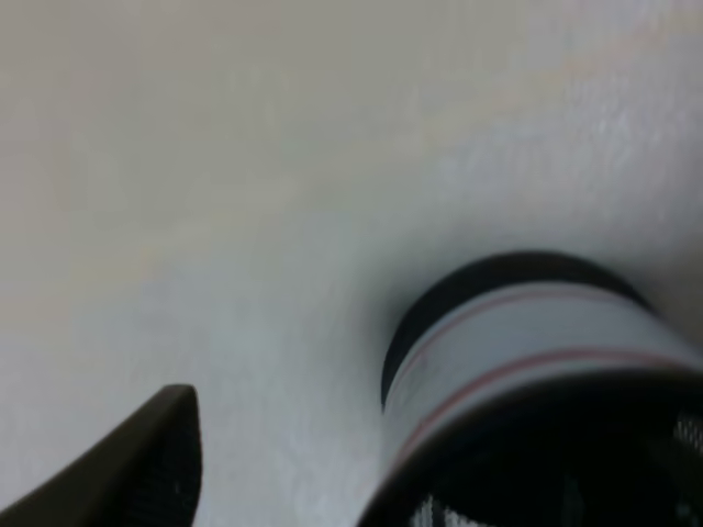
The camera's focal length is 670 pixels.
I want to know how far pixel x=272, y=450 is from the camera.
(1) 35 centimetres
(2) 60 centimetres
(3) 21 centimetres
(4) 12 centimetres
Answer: 3
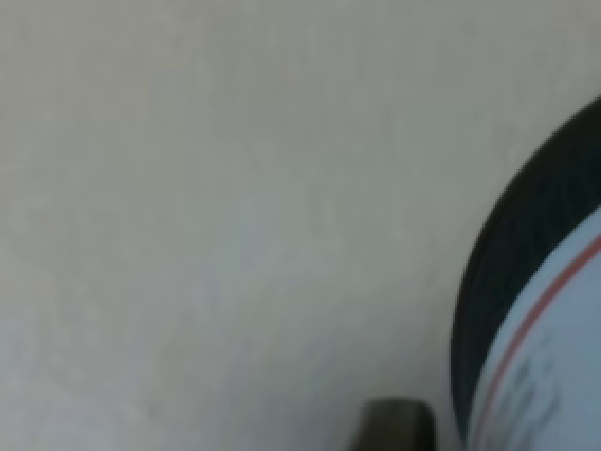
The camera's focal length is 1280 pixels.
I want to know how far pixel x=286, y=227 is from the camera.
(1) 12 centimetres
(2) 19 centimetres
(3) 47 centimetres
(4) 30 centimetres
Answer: 2
